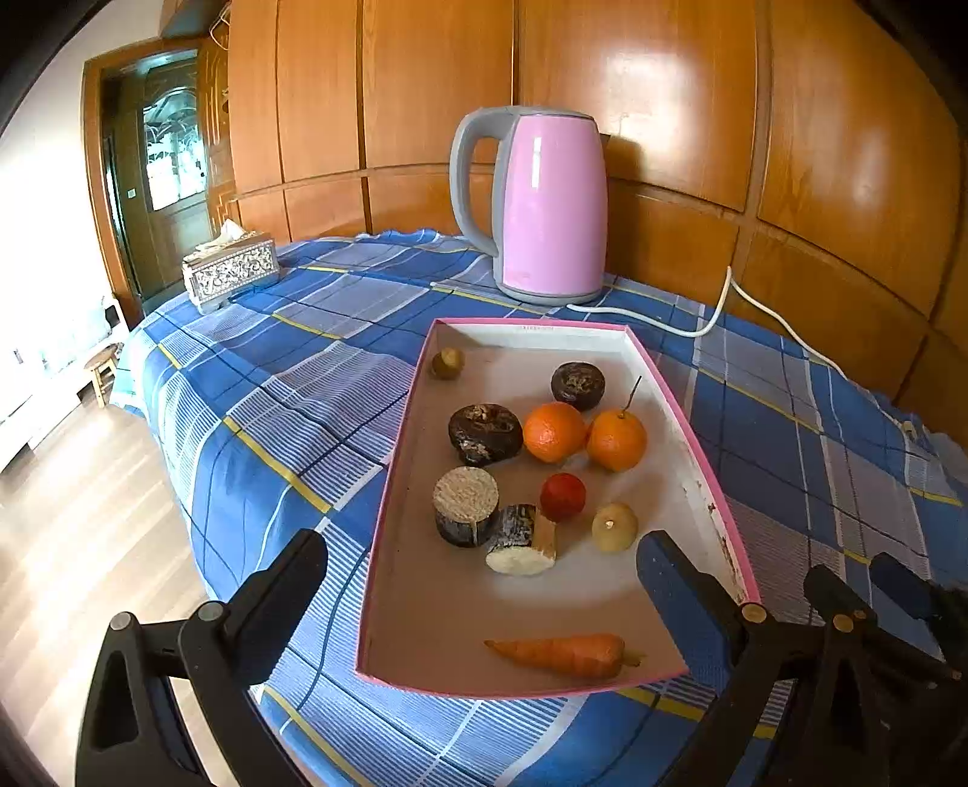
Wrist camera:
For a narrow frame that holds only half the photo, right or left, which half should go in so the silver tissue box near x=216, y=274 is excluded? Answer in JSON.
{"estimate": "right"}

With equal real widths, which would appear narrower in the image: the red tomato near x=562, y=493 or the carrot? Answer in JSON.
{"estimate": "the red tomato"}

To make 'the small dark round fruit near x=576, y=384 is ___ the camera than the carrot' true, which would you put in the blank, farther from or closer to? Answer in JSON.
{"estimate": "farther from"}

